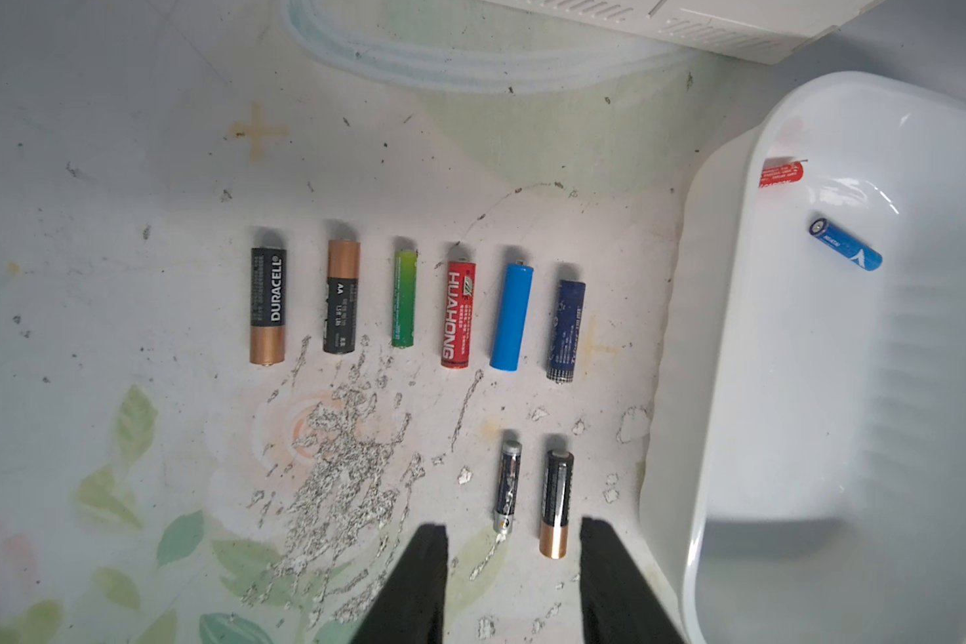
Sideways, where's the red battery near [458, 303] compared to the fingertips?
Answer: 2.6 centimeters to the left
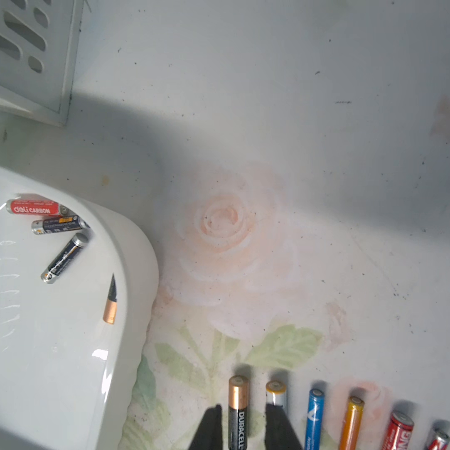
Sideways, where's the red battery near [18, 206] compared to the fingertips?
Answer: 15.7 centimeters to the left
